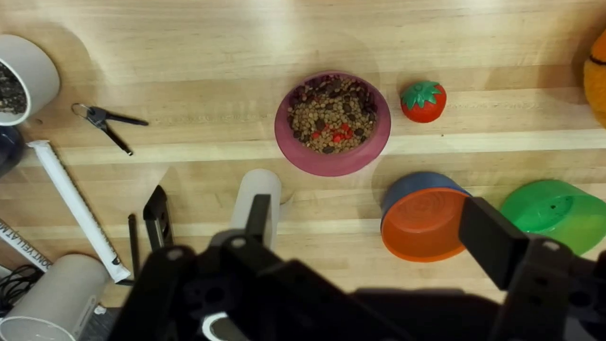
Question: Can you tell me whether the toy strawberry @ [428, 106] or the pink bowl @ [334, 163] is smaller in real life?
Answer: toy strawberry

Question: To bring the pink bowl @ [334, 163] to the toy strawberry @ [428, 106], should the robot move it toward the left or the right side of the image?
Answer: right

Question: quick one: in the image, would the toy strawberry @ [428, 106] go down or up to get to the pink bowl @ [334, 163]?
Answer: down

